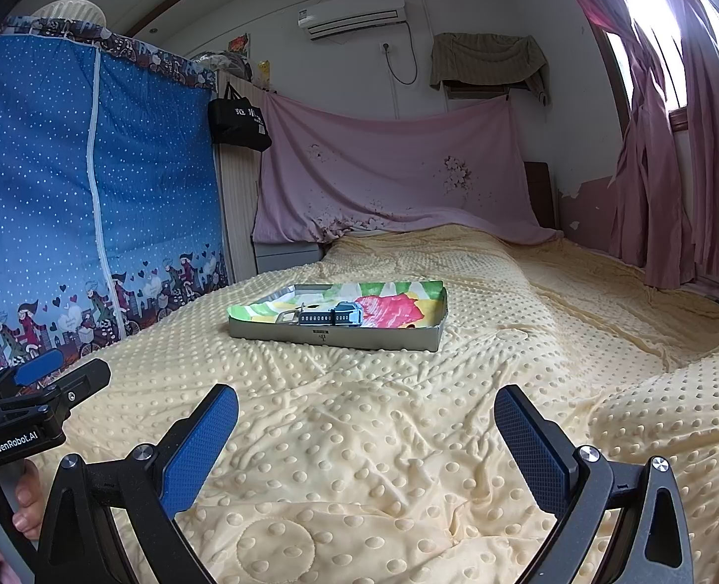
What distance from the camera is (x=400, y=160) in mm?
1836

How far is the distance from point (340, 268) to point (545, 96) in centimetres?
180.0

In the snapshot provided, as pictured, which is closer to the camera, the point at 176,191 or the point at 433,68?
the point at 176,191

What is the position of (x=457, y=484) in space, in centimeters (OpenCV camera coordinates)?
(7.3, 14.4, 18.7)

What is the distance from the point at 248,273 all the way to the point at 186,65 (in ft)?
4.23

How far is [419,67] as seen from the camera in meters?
1.68

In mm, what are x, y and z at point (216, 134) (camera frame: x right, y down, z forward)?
(-742, -820, 1311)

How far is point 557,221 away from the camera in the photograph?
166.8cm

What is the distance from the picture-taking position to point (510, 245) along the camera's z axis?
4.839 feet

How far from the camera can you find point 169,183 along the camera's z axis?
1.05 m

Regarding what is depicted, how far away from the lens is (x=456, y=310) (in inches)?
22.02

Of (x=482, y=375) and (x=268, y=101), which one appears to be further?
(x=268, y=101)

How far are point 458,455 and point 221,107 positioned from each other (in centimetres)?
173.6

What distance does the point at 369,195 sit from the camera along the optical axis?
5.832 ft

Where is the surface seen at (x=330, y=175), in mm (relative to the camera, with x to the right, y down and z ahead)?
(-181, -739, 1829)

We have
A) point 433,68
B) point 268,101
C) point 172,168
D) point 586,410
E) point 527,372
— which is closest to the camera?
point 586,410

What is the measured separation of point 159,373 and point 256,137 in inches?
59.26

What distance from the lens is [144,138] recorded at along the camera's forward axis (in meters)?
0.88

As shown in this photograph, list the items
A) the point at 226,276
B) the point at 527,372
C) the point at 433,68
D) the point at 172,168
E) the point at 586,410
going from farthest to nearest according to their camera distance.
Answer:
1. the point at 433,68
2. the point at 226,276
3. the point at 172,168
4. the point at 527,372
5. the point at 586,410

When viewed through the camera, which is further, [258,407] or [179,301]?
[179,301]

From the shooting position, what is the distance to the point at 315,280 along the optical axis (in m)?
0.84

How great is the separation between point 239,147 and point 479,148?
1.50 m

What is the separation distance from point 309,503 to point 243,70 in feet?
7.18
